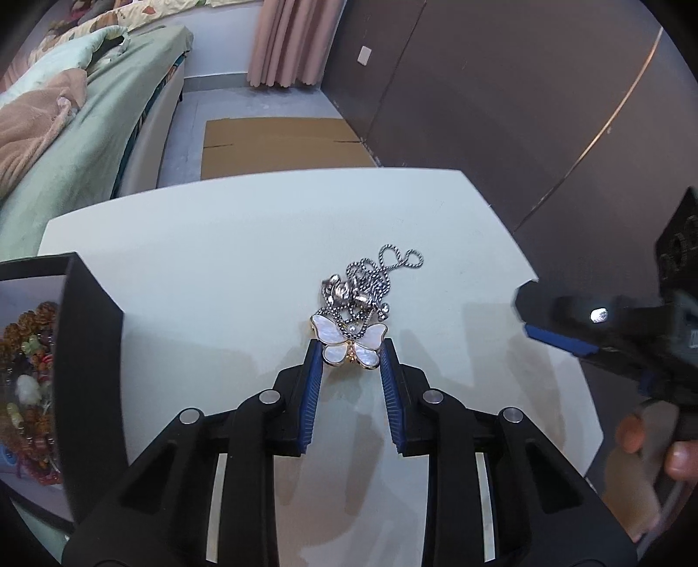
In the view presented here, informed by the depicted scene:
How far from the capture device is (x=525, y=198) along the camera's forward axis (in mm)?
532

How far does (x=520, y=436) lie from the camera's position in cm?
5.3

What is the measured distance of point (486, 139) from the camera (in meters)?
0.584

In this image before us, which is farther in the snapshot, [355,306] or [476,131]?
[476,131]

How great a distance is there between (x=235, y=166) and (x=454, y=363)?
0.946 m

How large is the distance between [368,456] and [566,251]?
60.9 centimetres

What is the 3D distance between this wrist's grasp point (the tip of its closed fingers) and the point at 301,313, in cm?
3.8

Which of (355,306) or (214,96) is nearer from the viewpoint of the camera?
(355,306)

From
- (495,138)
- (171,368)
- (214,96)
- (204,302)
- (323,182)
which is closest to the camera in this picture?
(171,368)

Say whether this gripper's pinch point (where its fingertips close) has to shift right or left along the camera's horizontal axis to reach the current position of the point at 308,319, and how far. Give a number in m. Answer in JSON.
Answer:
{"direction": "left", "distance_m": 0.023}

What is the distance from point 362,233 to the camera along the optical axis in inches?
7.76

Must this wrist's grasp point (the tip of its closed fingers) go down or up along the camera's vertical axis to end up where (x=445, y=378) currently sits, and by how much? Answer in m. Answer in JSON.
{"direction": "down", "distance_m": 0.028}

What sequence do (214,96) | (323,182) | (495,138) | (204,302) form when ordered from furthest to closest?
(214,96) → (495,138) → (323,182) → (204,302)

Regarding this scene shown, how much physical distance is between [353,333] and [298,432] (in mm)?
84

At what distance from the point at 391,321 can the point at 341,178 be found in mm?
133

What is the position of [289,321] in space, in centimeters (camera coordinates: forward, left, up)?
(14.7, 3.4, -2.4)

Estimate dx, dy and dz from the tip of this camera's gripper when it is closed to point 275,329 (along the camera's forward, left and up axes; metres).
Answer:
(0.012, 0.040, 0.007)

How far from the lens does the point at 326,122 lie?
1162 mm

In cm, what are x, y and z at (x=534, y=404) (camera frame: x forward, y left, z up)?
(15.9, -14.8, -10.0)

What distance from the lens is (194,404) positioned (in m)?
0.108

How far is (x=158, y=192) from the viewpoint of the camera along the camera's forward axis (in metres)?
0.162

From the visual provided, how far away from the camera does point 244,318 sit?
5.53 inches

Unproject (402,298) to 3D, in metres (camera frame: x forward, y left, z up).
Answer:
(0.177, -0.036, -0.013)

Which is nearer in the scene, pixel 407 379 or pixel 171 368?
pixel 407 379

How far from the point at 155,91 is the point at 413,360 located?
922 millimetres

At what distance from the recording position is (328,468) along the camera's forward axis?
111 mm

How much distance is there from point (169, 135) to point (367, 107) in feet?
2.928
